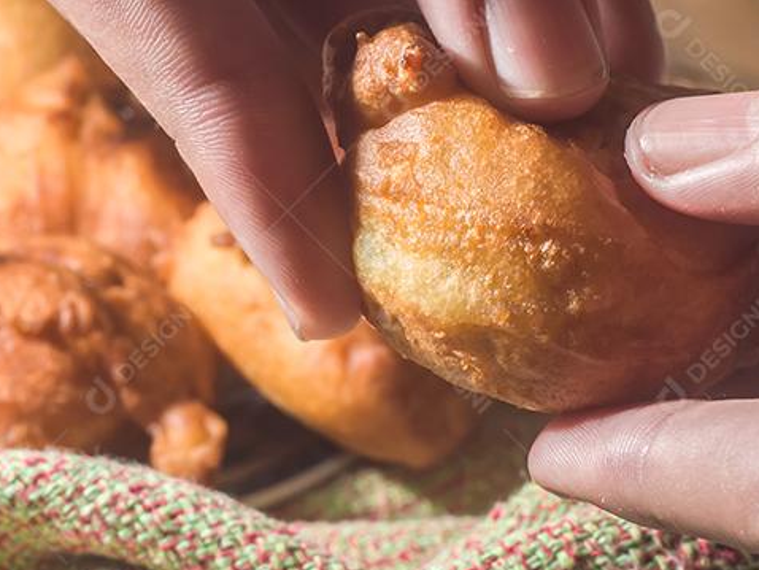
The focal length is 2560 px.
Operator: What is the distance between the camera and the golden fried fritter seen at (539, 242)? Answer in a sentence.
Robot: The depth is 25.2 cm.
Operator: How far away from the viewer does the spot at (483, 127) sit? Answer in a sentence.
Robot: That's 25.8 cm.
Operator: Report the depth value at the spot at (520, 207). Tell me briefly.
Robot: About 25.3 cm.
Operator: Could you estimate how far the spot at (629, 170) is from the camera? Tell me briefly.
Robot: Looks like 25.8 cm.
